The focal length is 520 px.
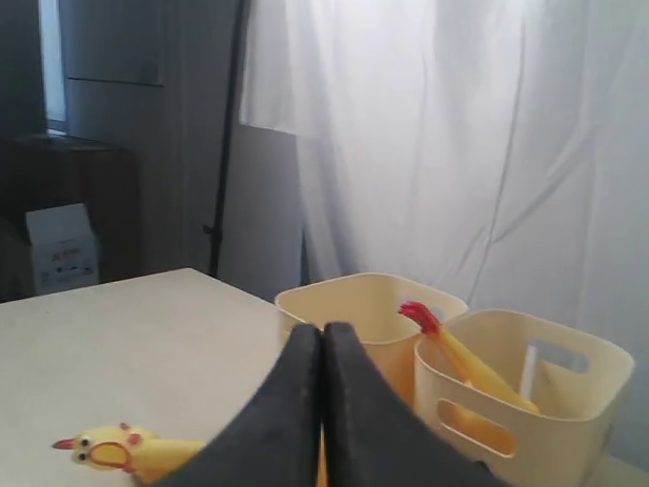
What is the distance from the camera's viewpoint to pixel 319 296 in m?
0.72

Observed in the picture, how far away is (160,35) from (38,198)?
0.75 m

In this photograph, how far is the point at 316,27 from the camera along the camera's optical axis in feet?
3.63

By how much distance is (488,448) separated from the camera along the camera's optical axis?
0.48m

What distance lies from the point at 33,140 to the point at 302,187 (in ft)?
4.22

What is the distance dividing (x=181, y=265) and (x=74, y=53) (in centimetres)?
112.2

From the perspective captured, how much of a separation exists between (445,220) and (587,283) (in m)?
0.25

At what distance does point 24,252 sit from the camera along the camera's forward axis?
1.62 meters

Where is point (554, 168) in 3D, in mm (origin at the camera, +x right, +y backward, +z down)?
(342, -773, -111)

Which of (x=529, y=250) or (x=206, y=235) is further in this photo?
(x=206, y=235)

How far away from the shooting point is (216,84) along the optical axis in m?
1.59

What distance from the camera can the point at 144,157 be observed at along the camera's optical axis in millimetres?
1959

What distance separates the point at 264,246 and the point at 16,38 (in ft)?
4.33

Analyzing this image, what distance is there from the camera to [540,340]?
0.68m

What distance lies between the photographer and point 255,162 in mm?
1494

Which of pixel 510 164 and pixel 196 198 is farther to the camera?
pixel 196 198

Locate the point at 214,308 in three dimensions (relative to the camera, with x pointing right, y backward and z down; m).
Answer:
(-0.206, -0.972, 0.121)

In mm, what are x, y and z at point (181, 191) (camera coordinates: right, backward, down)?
(-504, -1819, -182)

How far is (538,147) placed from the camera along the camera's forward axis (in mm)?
786

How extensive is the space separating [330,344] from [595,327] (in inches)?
30.49

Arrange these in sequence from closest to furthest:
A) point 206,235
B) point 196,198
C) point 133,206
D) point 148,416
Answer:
1. point 148,416
2. point 206,235
3. point 196,198
4. point 133,206

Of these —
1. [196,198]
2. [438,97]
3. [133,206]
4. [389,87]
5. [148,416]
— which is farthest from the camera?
[133,206]
